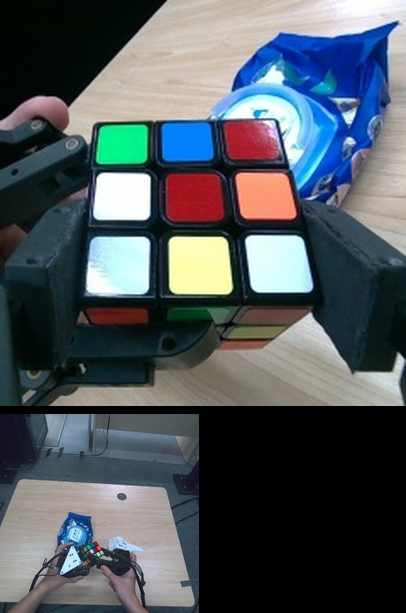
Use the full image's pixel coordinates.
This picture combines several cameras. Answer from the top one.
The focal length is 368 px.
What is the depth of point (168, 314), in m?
0.084
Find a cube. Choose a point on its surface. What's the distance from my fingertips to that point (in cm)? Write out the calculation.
Where the fingertips would meet: pixel (190, 231), depth: about 11.2 cm
Cube: pixel (193, 210), depth: about 9.1 cm
Ahead = object depth - fingertip depth = 9.1 - 11.2 = -2.1 cm
Right of the fingertips: about -0.1 cm
Down from the fingertips: about -0.7 cm
Distance = sqrt(ahead^2 + right^2 + down^2) = sqrt((-2.1)^2 + (-0.1)^2 + (-0.7)^2) = 2.2 cm
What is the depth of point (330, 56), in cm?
25.5
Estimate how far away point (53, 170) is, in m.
0.135
